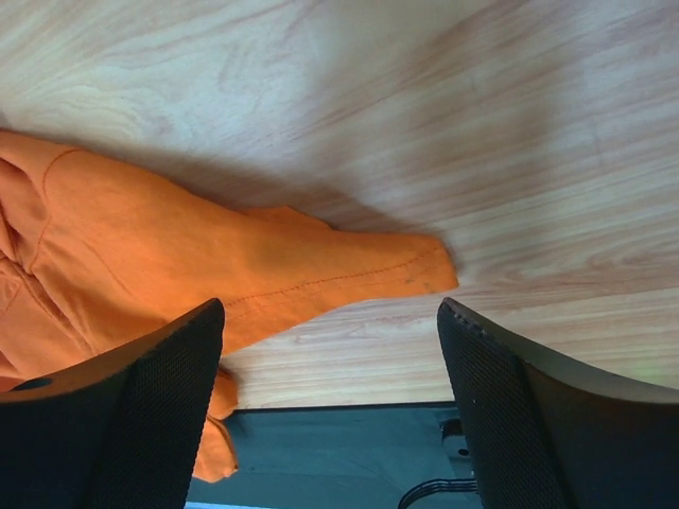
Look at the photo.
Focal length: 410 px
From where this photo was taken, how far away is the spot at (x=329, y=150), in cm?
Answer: About 14 centimetres.
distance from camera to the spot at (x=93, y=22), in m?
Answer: About 0.14 metres.
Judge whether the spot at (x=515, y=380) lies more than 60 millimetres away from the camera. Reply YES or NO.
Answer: YES.
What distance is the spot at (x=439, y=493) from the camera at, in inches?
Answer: About 9 inches.
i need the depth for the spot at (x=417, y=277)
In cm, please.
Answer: About 16 centimetres.
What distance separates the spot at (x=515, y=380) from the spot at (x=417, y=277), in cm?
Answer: About 7 centimetres.
